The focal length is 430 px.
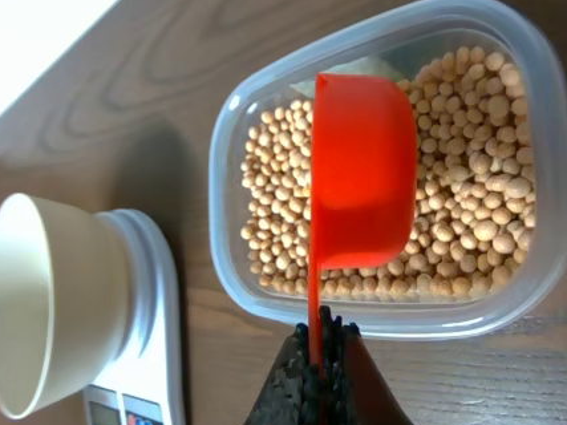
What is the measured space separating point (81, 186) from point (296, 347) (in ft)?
1.623

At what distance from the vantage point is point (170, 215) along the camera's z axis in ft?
1.254

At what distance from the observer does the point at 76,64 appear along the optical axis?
55.0 cm

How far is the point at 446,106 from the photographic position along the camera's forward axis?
15.7cm

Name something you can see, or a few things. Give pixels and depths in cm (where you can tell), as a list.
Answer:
- tub (554, 134): 12.0 cm
- beans (473, 149): 15.0 cm
- scoop (363, 162)

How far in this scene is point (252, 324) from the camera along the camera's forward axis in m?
0.304

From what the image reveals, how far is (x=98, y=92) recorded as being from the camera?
49.9 centimetres

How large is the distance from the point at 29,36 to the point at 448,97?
553mm

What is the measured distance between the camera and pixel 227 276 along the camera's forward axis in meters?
0.210

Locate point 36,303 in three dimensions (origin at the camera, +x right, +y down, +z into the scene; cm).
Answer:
(-22.8, 8.4, 41.2)

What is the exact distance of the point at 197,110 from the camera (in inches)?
14.29

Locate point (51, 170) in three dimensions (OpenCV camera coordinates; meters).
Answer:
(-0.308, -0.056, 0.591)

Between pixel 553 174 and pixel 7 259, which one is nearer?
pixel 553 174

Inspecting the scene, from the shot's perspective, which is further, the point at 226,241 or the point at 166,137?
the point at 166,137

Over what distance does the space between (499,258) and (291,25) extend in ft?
0.723

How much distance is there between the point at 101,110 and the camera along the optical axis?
1.613 feet

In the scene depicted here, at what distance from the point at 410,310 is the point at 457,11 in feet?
0.335

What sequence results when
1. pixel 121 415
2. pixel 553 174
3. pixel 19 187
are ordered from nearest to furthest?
pixel 553 174
pixel 121 415
pixel 19 187
